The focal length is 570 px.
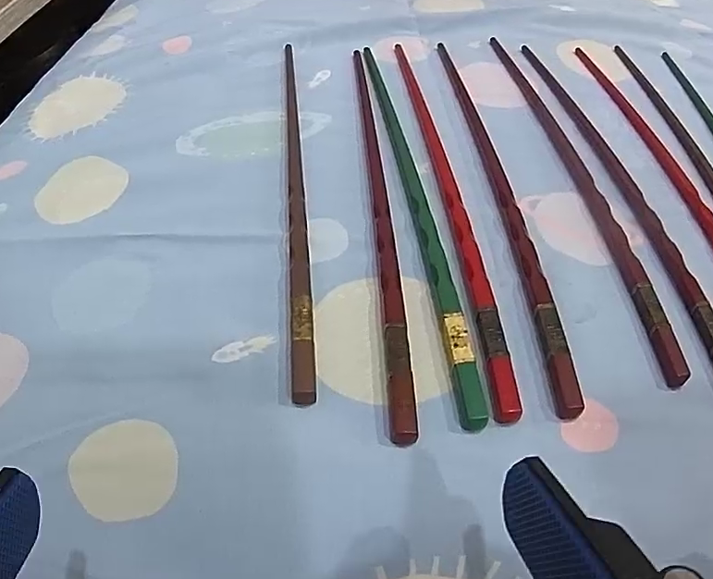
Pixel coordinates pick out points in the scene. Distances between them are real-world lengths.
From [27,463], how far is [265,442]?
77 millimetres

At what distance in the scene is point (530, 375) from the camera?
172 mm

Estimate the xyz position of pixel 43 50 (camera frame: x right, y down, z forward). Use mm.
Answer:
(-267, -215, 412)

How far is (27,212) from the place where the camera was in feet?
0.765

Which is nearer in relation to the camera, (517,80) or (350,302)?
(350,302)

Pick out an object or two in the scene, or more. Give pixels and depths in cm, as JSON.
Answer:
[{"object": "blue spotted tablecloth", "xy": [173, 218], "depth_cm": 22.4}]

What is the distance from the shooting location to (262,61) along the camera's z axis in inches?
12.29

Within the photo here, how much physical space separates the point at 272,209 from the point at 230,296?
4.7cm

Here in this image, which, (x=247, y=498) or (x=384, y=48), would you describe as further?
(x=384, y=48)

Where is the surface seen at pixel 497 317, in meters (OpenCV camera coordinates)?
(0.047, 0.009, 0.185)

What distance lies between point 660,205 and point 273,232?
0.168m

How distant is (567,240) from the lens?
0.211 metres

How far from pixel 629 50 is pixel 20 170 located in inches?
14.80

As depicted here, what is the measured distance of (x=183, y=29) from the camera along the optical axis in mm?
357

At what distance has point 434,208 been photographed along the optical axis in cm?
22.4

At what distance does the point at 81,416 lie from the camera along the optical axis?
0.164m

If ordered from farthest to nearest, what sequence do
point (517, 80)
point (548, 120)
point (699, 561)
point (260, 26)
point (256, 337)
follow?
point (260, 26)
point (517, 80)
point (548, 120)
point (256, 337)
point (699, 561)

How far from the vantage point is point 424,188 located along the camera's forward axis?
232 millimetres
